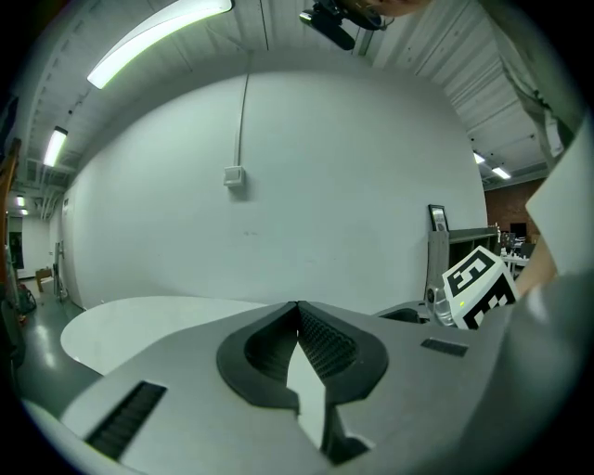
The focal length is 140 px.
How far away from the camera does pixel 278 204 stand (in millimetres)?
609

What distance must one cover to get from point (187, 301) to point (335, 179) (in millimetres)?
924

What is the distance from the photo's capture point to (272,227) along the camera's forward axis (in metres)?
0.611

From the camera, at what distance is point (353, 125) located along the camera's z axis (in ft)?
1.983

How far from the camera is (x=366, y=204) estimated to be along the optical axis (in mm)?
610

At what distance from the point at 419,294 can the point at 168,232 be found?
1.463 metres

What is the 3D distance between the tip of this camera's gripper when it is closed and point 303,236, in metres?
0.505

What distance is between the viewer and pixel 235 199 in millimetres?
608

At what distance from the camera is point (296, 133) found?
0.603 m

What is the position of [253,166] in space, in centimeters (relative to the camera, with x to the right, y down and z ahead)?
(-20.5, -32.9, 60.5)

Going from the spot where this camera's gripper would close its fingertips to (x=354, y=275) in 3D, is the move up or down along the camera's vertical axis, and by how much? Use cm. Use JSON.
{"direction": "down", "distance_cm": 12.9}

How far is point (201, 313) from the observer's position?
1.552ft

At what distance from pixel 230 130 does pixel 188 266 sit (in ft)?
2.473

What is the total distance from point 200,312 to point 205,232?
366mm

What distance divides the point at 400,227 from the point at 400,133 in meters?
0.580

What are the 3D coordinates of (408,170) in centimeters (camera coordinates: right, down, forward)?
(61.4, -36.5, 61.0)

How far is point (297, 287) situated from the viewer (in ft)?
2.019

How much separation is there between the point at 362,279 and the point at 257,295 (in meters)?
0.502

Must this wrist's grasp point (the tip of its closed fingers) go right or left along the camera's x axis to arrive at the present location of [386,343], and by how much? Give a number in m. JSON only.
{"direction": "right", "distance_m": 0.030}

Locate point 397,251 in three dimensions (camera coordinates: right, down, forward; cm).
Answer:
(50.5, 7.9, 61.6)

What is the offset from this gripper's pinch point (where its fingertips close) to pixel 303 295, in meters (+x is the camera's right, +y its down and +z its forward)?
(0.018, 0.220, 0.506)

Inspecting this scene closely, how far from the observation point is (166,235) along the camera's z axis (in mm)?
610
